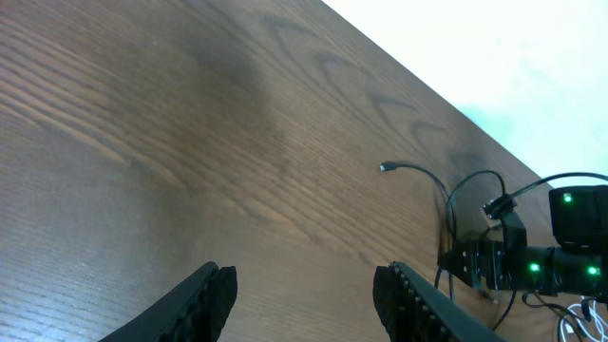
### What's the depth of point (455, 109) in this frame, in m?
0.600

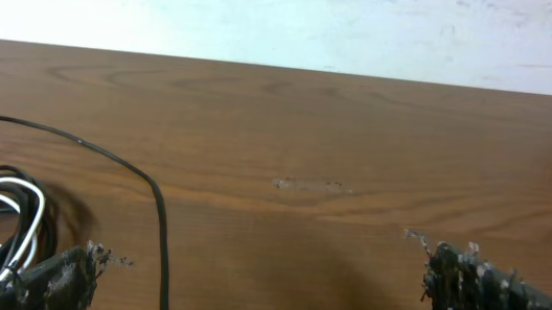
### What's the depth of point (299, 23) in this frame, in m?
0.549

